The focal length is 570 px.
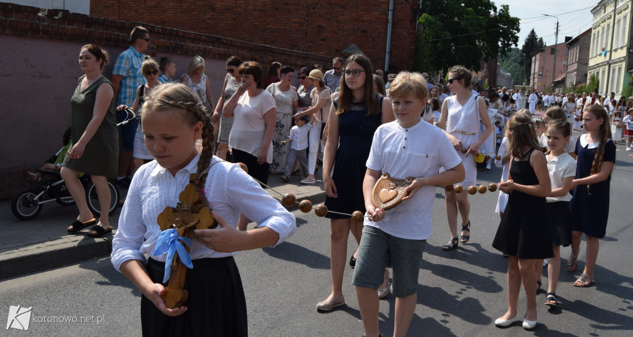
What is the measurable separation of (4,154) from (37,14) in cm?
193

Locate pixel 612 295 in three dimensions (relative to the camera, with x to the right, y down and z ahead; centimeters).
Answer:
(281, 121, 542)

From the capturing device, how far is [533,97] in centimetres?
4341

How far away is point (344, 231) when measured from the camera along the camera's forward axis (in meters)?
4.61

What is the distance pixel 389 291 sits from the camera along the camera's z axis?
5.26m

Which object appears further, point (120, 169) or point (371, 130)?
point (120, 169)

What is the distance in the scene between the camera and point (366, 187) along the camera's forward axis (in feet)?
12.5

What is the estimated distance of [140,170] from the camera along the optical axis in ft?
7.81

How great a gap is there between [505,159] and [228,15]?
17.9 metres

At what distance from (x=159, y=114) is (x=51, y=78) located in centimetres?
676

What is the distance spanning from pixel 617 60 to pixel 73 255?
56869mm

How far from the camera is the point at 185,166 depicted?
2.24 m

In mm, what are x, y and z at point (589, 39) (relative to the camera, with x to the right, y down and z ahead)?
(36245, -17158, 75875)

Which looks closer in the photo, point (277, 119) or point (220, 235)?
point (220, 235)

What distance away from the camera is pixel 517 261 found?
452 centimetres

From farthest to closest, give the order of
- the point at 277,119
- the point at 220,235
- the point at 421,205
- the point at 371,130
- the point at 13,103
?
1. the point at 277,119
2. the point at 13,103
3. the point at 371,130
4. the point at 421,205
5. the point at 220,235

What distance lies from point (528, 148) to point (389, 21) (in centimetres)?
1726

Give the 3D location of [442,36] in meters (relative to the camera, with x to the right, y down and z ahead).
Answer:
(10.25, -10.73, 46.34)

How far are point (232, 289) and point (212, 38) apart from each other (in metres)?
9.68

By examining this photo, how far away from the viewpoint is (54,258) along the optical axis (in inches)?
217

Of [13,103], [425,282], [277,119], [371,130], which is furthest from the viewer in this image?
[277,119]

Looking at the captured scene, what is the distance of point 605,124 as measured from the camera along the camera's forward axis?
18.2 ft
